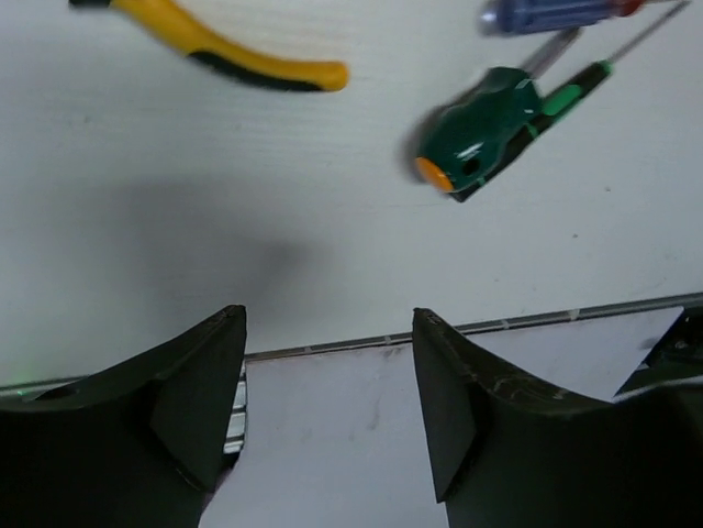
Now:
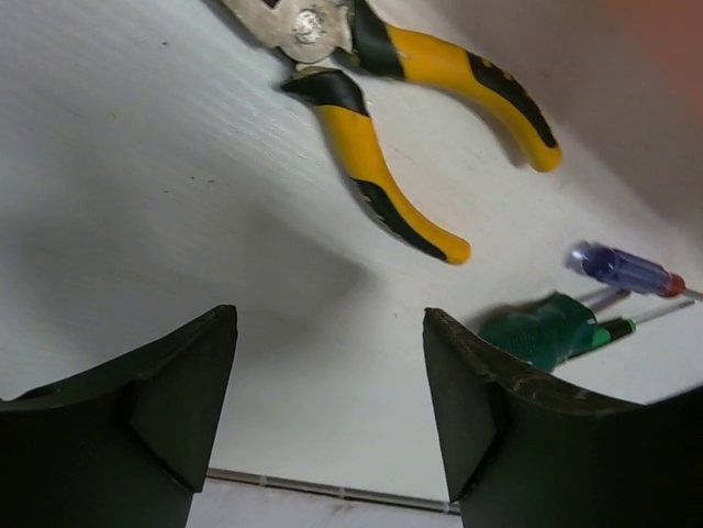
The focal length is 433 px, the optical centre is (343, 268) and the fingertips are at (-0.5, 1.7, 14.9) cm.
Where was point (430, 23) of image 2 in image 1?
out of view
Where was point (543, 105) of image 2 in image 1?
out of view
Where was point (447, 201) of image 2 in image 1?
[302, 32]
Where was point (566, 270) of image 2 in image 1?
[488, 39]
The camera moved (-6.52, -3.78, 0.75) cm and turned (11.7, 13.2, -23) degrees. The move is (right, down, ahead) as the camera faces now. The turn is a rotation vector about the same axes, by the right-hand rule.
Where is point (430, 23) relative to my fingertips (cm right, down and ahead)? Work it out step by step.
Same point in image 1: out of view, so can't triangulate
Depth ≈ 13.6 cm
Right of the camera = (x - centre x) * depth / focal length = (430 - 343) * 13.6 / 433 = 2.7 cm
Down from the camera = (y - centre y) * depth / focal length = (23 - 268) * 13.6 / 433 = -7.7 cm
From the fingertips = (right, down, depth) - fingertips = (2.7, -7.7, 13.6) - (-0.5, 1.7, 14.9) = (3.2, -9.4, -1.3) cm
Would the fingertips close on that exact spot? no
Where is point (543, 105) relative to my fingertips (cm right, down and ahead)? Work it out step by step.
Same point in image 1: out of view, so can't triangulate
Depth ≈ 16.2 cm
Right of the camera ≈ 7.6 cm
Down from the camera ≈ -6.2 cm
From the fingertips = (right, down, depth) - fingertips = (7.6, -6.2, 16.2) - (-0.5, 1.7, 14.9) = (8.1, -7.9, 1.3) cm
Would the fingertips close on that exact spot? no
